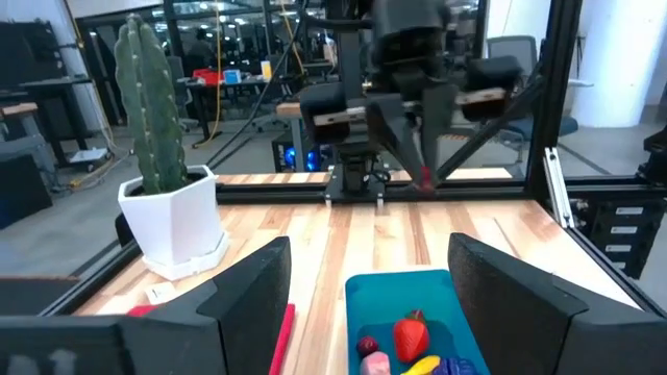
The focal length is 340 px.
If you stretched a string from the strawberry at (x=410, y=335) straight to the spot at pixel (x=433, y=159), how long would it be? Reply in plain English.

The strawberry at (x=410, y=335) and the spot at pixel (x=433, y=159) are 19.2 cm apart.

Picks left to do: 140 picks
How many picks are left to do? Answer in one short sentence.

There are 140 picks left to do.

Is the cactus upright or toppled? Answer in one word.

Upright

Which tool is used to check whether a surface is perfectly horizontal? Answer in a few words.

A spirit level

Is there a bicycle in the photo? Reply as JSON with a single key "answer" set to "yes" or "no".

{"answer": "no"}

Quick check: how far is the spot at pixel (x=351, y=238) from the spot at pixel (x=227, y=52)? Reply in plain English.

The distance separating the spot at pixel (x=351, y=238) and the spot at pixel (x=227, y=52) is roughly 463.8 cm.

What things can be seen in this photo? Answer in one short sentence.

There is a cactus in a white pot, a teal tray of toy-like fruit, a wooden table, a robot arm, dark gripper fingers and some office chairs.

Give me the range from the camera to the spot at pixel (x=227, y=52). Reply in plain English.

The depth of the spot at pixel (x=227, y=52) is 453.2 cm.

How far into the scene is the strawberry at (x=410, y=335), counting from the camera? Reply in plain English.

The z-distance from the camera to the strawberry at (x=410, y=335) is 35.2 cm.

